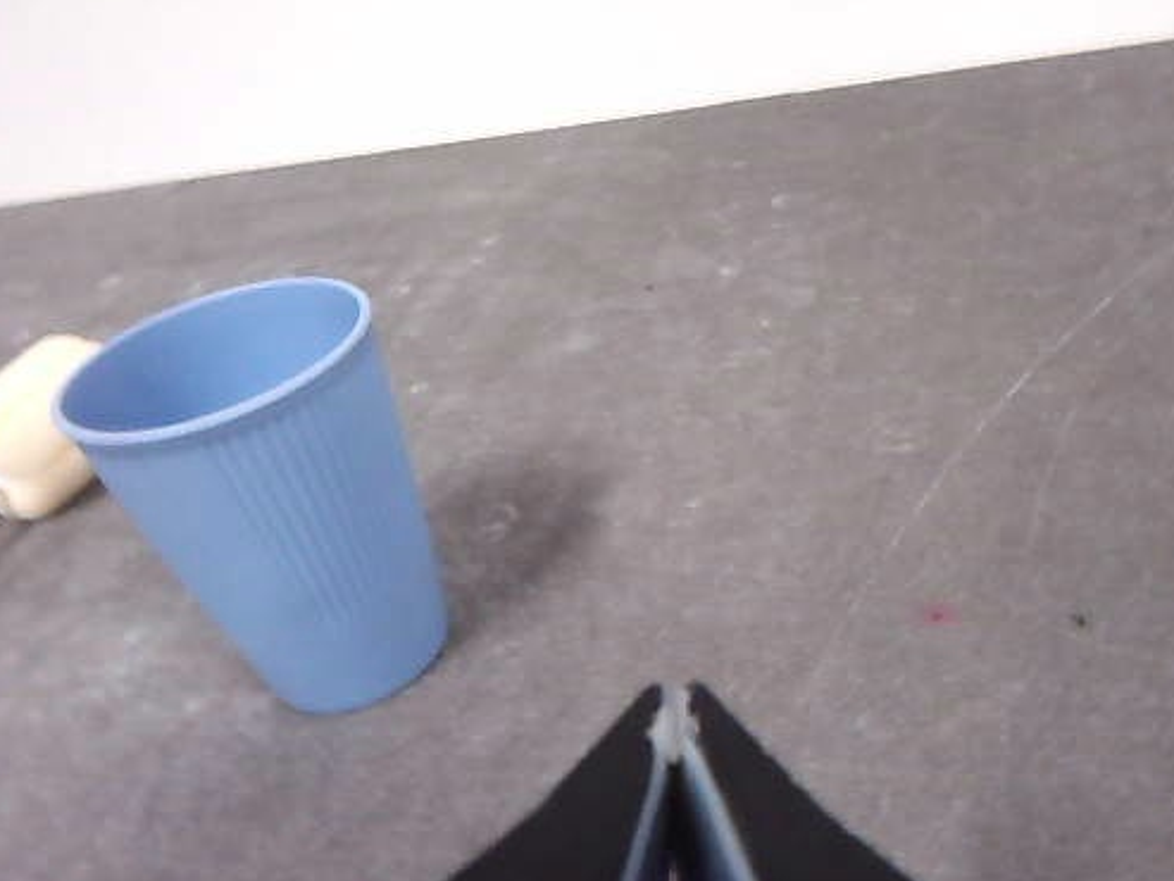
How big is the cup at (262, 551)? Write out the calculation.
Physical size ≈ 12.0 cm
Edges: (197, 300), (304, 710)
Size in the image = √((304 − 197)² + (710 − 300)²) = 424 px
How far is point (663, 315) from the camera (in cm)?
49.0
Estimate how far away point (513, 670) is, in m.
0.316
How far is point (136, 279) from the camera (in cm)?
66.4
